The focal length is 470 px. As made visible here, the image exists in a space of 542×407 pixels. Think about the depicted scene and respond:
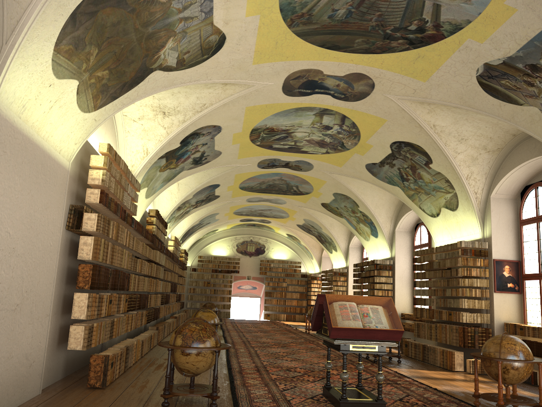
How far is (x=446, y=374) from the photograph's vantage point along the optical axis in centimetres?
1292

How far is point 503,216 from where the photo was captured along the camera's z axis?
47.4 ft

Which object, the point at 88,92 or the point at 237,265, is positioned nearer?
the point at 88,92

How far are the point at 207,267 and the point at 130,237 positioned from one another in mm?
25386

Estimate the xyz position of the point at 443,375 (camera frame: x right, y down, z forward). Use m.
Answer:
(4.72, 4.43, 12.81)

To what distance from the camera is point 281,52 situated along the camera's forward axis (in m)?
10.7

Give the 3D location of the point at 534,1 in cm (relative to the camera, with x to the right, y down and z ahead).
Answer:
(452, -362, 804)

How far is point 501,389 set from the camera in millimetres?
8333

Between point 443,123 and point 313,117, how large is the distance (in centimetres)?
390

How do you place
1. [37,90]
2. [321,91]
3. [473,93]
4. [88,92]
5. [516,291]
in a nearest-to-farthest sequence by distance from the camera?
[37,90], [88,92], [473,93], [321,91], [516,291]

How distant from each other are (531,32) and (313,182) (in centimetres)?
1400

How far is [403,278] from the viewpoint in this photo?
71.7 ft

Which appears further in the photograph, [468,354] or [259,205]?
[259,205]

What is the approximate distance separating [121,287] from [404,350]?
10.6 m

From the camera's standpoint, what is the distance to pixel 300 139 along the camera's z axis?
1688cm

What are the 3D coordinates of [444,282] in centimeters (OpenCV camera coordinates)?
(556, 224, 1505)

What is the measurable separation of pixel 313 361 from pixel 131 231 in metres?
6.64

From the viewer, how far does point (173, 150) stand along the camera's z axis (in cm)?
1439

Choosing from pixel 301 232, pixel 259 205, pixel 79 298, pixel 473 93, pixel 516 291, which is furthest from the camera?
pixel 301 232

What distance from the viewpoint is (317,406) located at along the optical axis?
823 centimetres

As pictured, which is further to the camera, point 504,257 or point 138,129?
point 504,257

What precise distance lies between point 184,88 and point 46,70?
5.31 meters

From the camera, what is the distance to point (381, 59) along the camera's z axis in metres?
11.0
